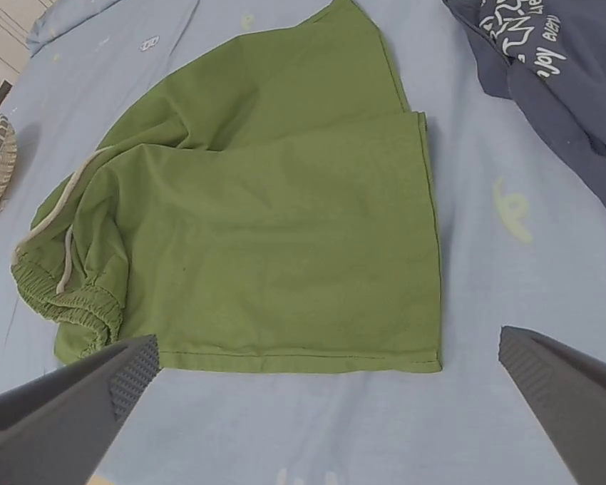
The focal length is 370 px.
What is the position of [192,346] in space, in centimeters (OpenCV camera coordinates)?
(-9.3, 8.9, 31.1)

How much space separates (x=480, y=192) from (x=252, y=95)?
261 millimetres

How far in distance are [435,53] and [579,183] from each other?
0.178 m

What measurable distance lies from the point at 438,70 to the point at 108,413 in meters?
0.335

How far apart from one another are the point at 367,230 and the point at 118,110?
1.543 ft

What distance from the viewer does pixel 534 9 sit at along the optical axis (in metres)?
0.237

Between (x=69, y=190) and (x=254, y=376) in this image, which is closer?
(x=254, y=376)

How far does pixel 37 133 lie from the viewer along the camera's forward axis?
67.1 centimetres

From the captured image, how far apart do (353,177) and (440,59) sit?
0.148 meters

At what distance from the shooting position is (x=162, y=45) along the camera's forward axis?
0.553m

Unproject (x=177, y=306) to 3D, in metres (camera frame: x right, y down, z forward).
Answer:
(-0.112, 0.060, 0.331)

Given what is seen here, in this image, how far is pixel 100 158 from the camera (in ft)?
1.167

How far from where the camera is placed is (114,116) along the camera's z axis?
526 millimetres

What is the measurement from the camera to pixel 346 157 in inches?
11.07

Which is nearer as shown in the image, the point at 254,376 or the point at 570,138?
the point at 570,138

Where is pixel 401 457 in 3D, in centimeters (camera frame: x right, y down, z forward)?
(6.0, 13.8, 22.1)

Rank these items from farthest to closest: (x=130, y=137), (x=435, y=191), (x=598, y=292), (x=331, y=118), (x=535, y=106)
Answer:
(x=130, y=137) > (x=331, y=118) > (x=435, y=191) > (x=535, y=106) > (x=598, y=292)

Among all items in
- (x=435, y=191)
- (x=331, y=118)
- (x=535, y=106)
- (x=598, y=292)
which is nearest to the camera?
(x=598, y=292)

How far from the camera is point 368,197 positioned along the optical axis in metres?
0.272

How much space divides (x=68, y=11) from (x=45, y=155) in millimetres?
631

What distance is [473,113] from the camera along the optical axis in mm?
271

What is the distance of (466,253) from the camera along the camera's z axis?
0.800ft

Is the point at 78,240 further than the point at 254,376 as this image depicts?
Yes
